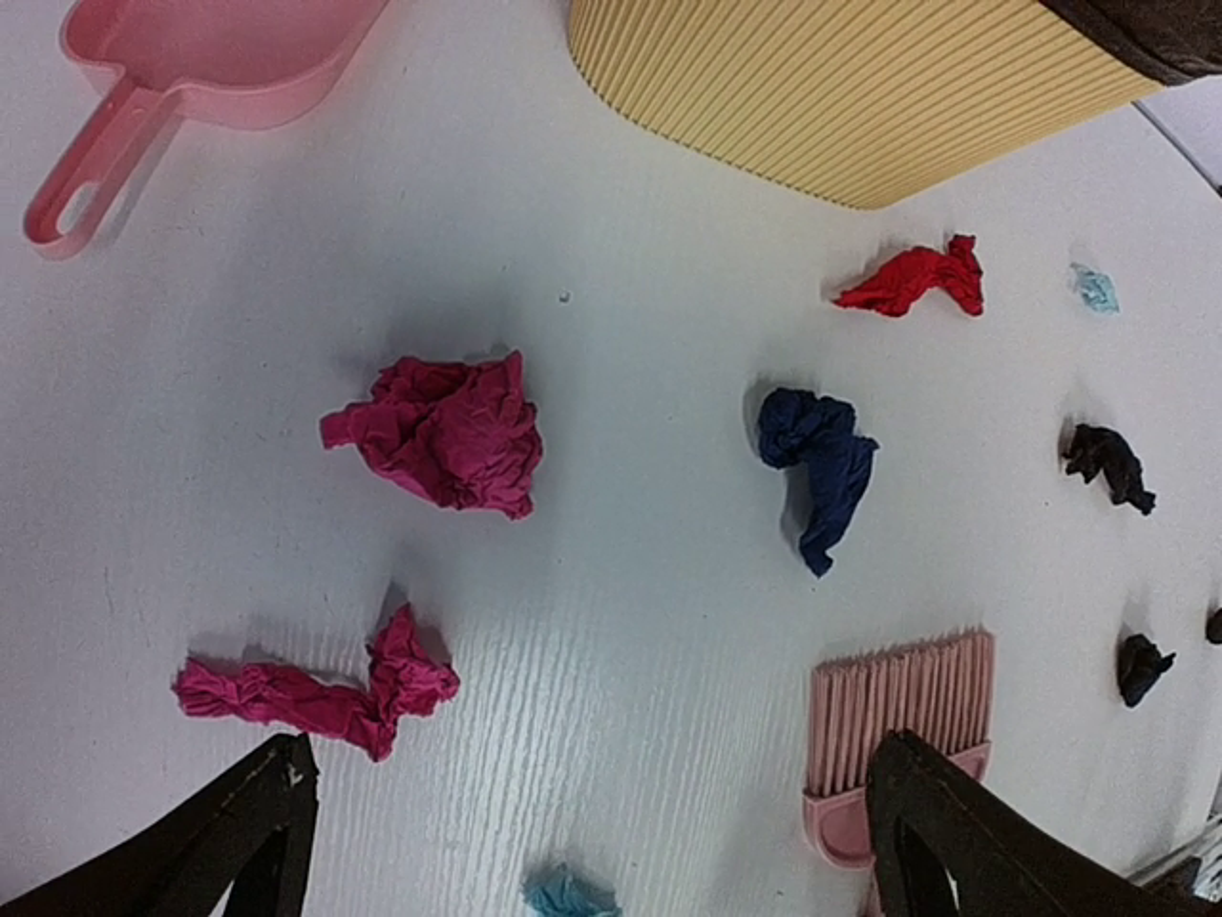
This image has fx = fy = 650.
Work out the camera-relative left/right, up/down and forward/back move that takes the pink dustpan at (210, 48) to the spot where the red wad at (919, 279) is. Right by 32.3 cm / down by 9.3 cm / forward by 6.7 cm
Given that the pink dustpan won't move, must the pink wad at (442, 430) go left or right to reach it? Left
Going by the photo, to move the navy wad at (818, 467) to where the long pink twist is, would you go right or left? Left
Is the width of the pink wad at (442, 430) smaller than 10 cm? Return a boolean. True
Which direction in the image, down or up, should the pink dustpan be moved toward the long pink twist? Down
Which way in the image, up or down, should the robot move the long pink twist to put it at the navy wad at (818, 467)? Up
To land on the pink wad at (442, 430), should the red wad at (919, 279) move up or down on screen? Down
